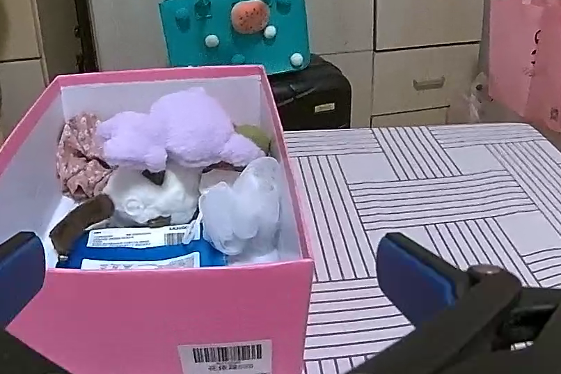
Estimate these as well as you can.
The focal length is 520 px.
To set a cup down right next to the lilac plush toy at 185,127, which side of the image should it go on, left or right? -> Left
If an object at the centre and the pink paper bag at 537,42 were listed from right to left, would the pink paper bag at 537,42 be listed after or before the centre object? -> Before
